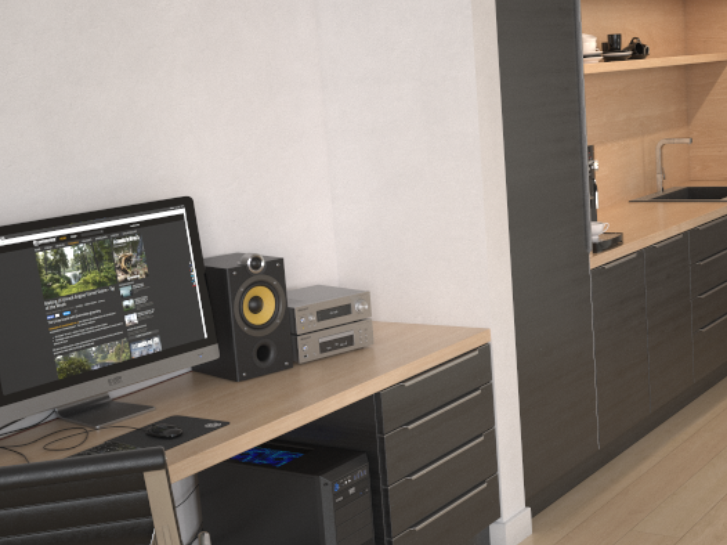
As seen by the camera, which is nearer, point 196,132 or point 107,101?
point 107,101

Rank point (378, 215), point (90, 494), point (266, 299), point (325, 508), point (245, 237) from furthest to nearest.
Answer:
point (378, 215), point (245, 237), point (266, 299), point (325, 508), point (90, 494)

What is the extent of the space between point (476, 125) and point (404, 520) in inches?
48.4

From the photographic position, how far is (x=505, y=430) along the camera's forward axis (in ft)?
13.1

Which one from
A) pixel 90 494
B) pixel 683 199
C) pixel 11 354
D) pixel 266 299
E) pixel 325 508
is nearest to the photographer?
pixel 90 494

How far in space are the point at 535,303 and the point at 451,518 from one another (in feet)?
2.71

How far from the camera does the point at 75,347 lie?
3.11 m

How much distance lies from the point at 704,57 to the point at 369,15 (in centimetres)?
295

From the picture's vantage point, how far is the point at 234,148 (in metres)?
3.79

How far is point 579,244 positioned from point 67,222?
2.01 m

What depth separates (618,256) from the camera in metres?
4.71

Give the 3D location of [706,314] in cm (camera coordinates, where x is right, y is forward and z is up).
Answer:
(157, 552, -19)

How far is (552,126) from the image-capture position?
4217 mm

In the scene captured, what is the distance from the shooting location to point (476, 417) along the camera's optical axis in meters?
3.86

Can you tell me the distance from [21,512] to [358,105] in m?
2.25

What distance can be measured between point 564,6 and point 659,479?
179cm

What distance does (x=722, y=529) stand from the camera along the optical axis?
4045mm

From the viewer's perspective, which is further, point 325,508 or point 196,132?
point 196,132

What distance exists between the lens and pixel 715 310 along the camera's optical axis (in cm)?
561

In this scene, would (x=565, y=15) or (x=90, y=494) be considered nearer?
(x=90, y=494)

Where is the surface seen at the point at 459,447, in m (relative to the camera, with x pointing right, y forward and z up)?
(0.30, 3.78, -0.54)

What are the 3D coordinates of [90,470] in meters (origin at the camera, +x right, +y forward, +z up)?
(-0.45, 2.04, -0.33)

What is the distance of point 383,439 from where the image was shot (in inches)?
136
